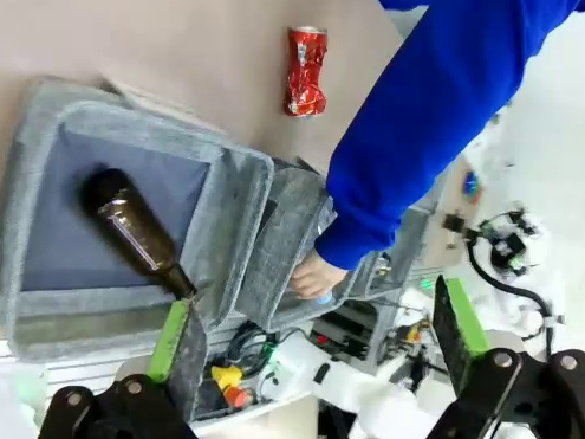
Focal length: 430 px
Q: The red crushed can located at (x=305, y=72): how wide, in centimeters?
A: ~4.7 cm
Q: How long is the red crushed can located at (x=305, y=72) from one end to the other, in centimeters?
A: ~12.1 cm
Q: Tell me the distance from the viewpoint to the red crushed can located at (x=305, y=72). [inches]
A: ~22.0 in
